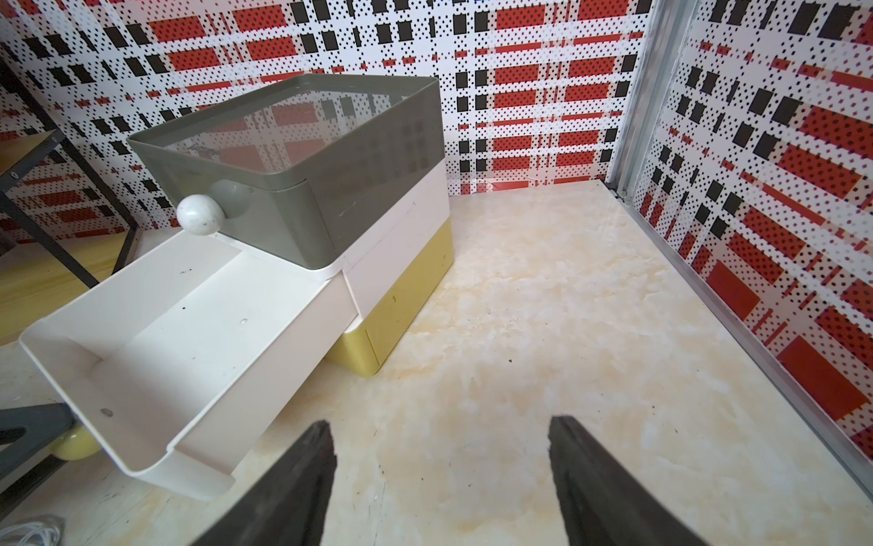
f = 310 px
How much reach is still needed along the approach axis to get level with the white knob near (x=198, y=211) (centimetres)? About 15.2 cm, forward only.
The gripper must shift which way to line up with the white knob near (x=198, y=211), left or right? Left, as far as I can tell.
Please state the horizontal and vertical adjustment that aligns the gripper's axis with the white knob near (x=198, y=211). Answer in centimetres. Shift 17.6 cm left and 2.4 cm up.
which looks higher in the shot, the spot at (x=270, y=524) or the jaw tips The jaw tips are higher in the shot.
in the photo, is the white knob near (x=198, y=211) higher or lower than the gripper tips The white knob near (x=198, y=211) is higher in the photo.
